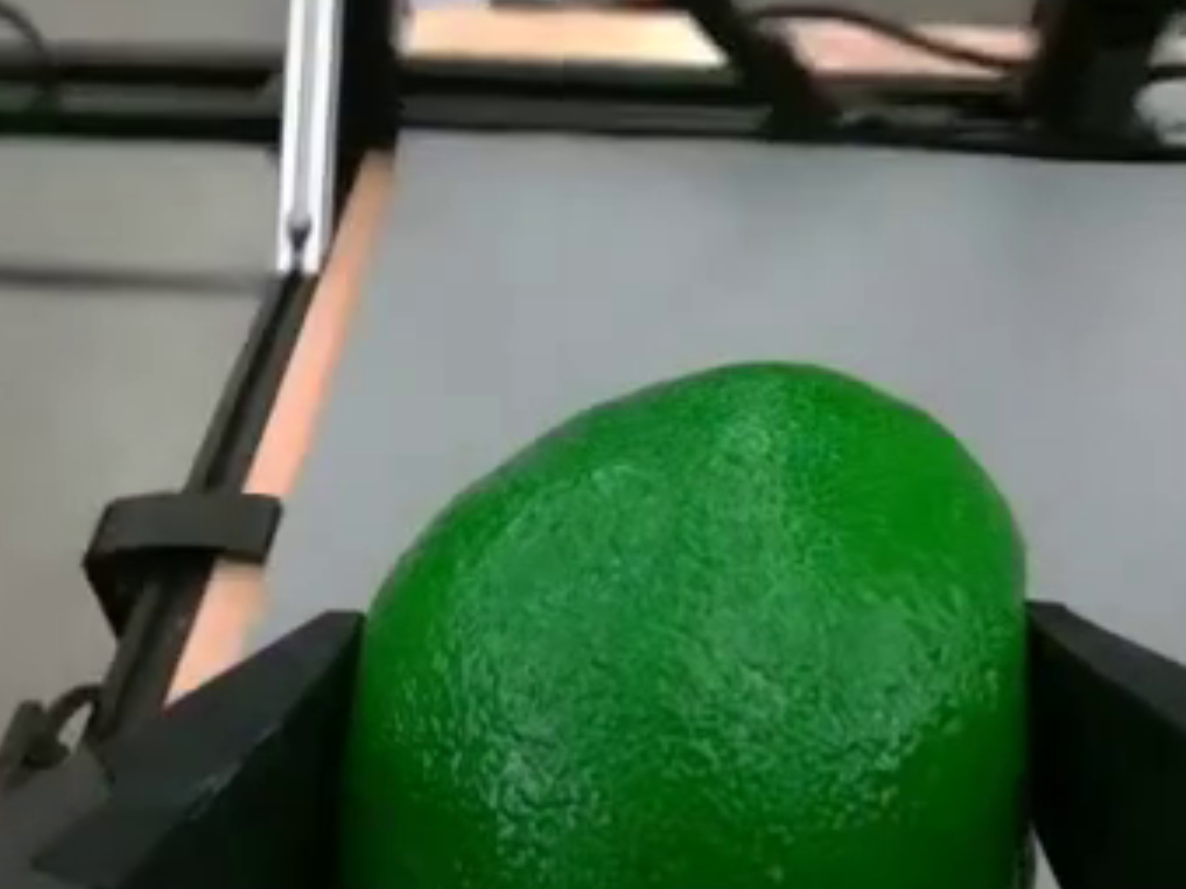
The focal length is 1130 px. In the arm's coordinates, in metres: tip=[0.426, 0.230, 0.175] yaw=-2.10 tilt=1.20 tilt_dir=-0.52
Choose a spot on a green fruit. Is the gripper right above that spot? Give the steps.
Green fruit: at (687, 747)
Where the gripper would land: (677, 647)
Error right in the picture ≈ -0.002 m
Error up in the picture ≈ -0.024 m
Picture right, in the arm's axes = (cos(yaw), sin(yaw)) = (cos(-2.10), sin(-2.10)) = (-0.505, -0.863)
Picture up, in the arm's axes = (-sin(yaw), cos(yaw)) = (0.863, -0.505)
Move = error right × picture right + error up × picture up = -0.002 × (-0.505, -0.863) + (-0.024) × (0.863, -0.505) = (-0.020, 0.014) m
Goal = tip + move = (0.426, 0.230) + (-0.020, 0.014) = (0.406, 0.244) m
Distance to move = √((-0.020)² + 0.014²) = 0.024 m
Lined up (within 0.02 m)? 0.024 ≥ 0.02, so no
